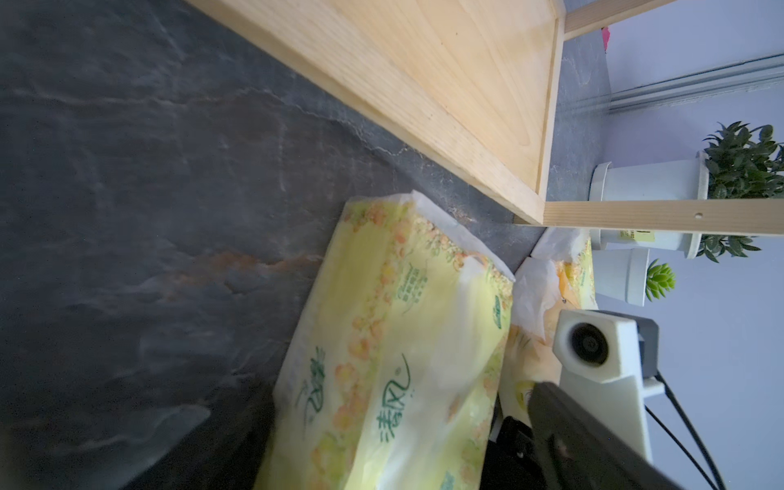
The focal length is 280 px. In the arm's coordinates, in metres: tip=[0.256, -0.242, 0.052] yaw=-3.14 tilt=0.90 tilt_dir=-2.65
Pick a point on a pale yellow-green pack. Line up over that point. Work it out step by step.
Pale yellow-green pack: at (394, 360)
Going straight down, the gripper lands at: (331, 359)
Error right in the image ≈ -0.008 m (measured in the arm's xy plane; from this camera angle, the point appears right of the landing spot)
Error up in the image ≈ 0.017 m
Image right, in the arm's axes = (cos(yaw), sin(yaw)) = (cos(-3.14), sin(-3.14)) = (-1.000, -0.002)
Image up, in the arm's axes = (-sin(yaw), cos(yaw)) = (0.002, -1.000)
Move = error right × image right + error up × image up = -0.008 × (-1.000, -0.002) + 0.017 × (0.002, -1.000) = (0.008, -0.017) m
New position = tip + move = (0.256, -0.242) + (0.008, -0.017) = (0.264, -0.259) m
Length of the move = √(0.008² + (-0.017)²) = 0.019 m
Lined up before moving (within 0.02 m)? 0.019 < 0.02, so yes
